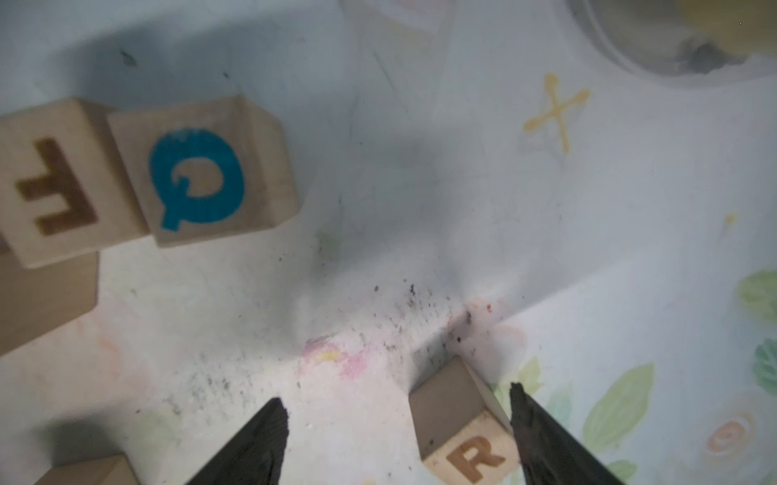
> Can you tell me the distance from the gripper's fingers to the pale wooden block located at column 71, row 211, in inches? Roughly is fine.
4 in.
